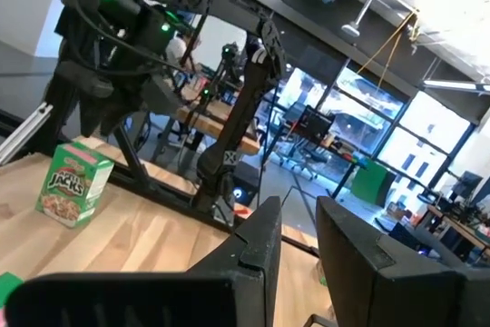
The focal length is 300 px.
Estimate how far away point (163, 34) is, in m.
0.41
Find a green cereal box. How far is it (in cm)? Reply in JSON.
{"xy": [80, 171], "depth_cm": 46.1}
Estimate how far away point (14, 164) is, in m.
0.55
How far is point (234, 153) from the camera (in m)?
0.67
